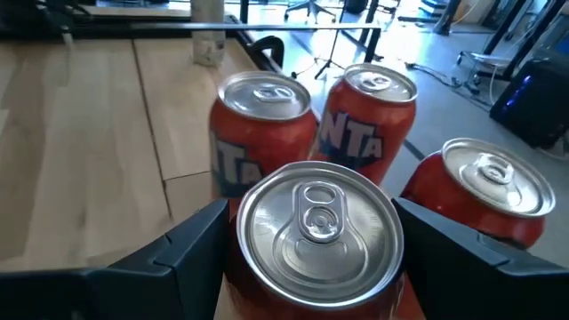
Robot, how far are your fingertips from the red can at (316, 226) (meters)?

About 0.019 meters.

